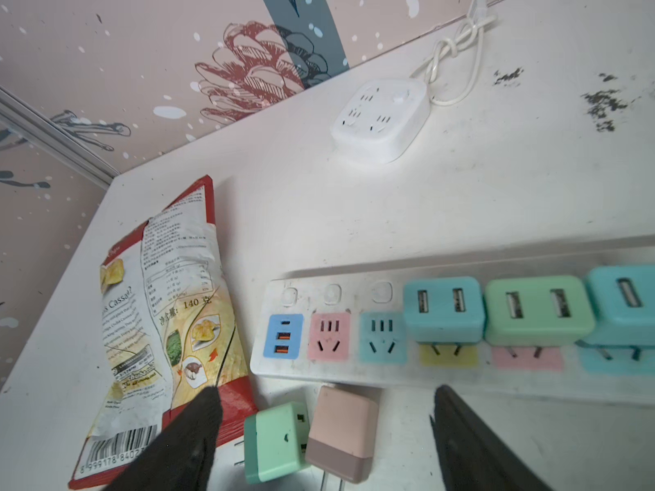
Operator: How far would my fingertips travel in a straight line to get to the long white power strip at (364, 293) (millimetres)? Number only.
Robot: 128
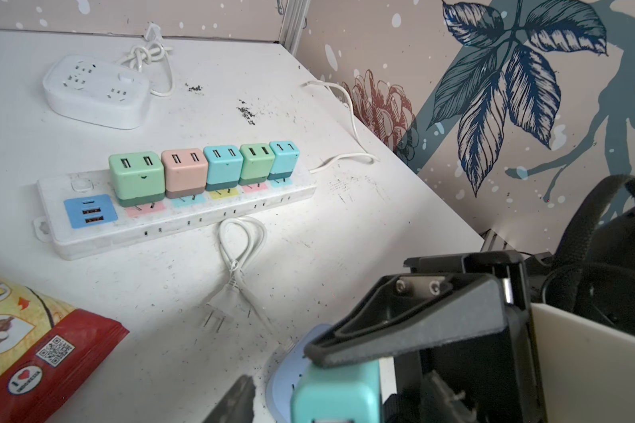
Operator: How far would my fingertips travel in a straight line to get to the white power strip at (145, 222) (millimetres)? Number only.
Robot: 273
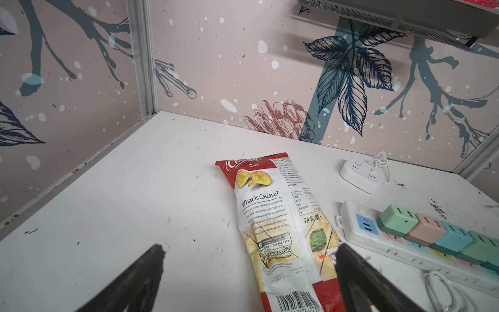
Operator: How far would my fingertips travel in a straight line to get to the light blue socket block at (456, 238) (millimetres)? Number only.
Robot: 407
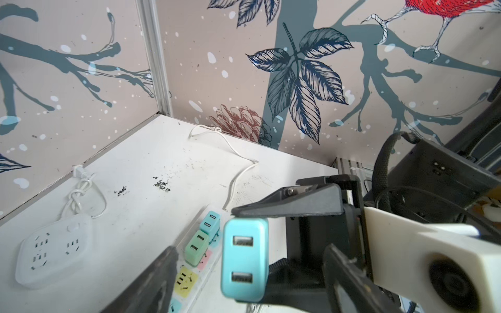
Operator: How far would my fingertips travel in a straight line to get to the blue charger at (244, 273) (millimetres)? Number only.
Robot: 21
